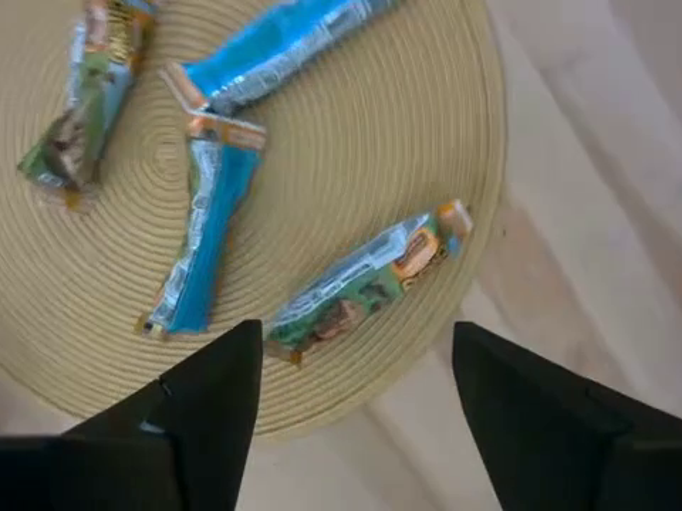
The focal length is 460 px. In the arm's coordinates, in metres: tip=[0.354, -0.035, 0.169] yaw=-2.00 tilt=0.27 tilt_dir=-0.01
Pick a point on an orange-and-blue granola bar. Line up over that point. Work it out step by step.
Orange-and-blue granola bar: pixel (365, 278)
Spot straight below the gripper: (366, 269)
Gap right in the image ≈ 0.000 m
Gap up in the image ≈ -0.004 m
Image right, in the arm's axes = (cos(yaw), sin(yaw)) = (cos(-2.00), sin(-2.00)) = (-0.416, -0.909)
Image up, in the arm's axes = (-sin(yaw), cos(yaw)) = (0.909, -0.416)
Move = gap right × image right + gap up × image up = 0.000 × (-0.416, -0.909) + (-0.004) × (0.909, -0.416) = (-0.004, 0.002) m
Target = tip + move = (0.354, -0.035) + (-0.004, 0.002) = (0.350, -0.033) m
Distance to move = √((-0.004)² + 0.002²) = 0.004 m
Lined up already (within 0.02 m)? 0.004 < 0.02, so yes
